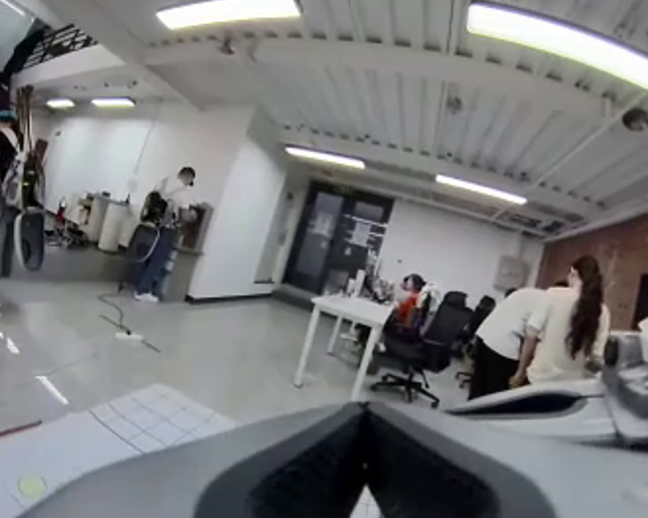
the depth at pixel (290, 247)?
About 5.10m

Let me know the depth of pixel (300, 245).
About 4.91m

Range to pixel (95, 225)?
About 3.88m

